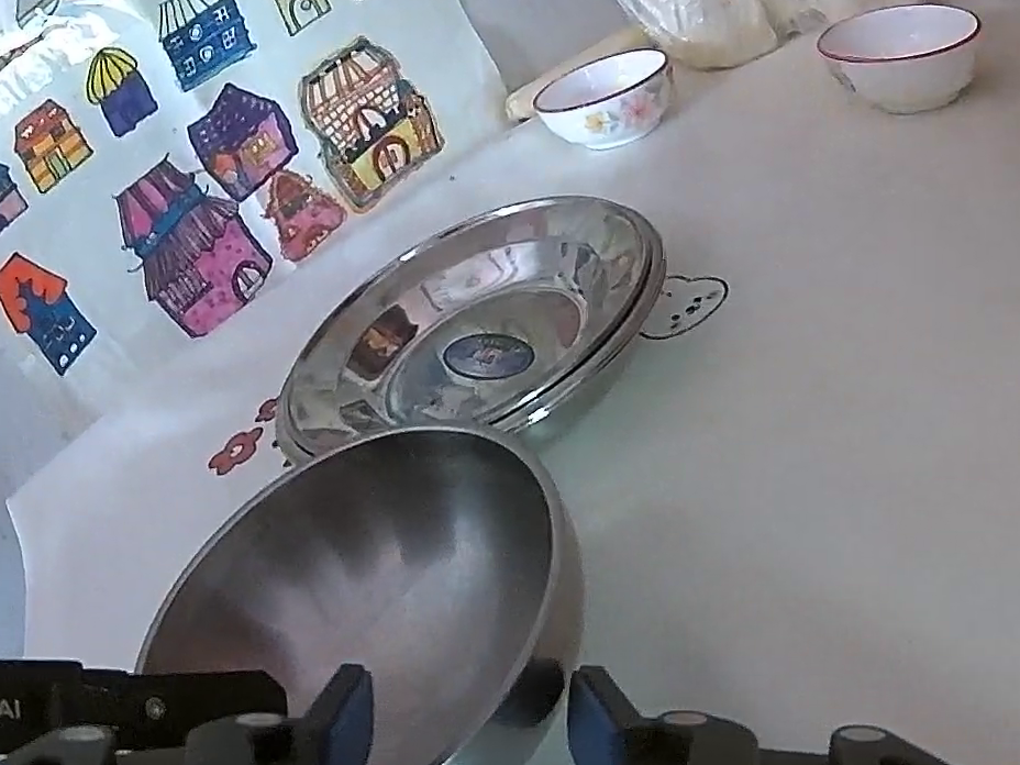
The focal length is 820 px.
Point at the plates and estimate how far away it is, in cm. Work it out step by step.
Position in the image: (475, 341)
Endpoints: (279, 417), (663, 254)
Size in pixels = √((663 - 279)² + (417 - 254)²) = 417 px
True size ≈ 15.9 cm
Depth = focal length · true size / size in pixels = 820 · 15.9 / 417 = 31.3 cm
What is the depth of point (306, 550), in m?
0.21
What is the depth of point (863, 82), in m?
0.32
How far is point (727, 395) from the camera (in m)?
0.26
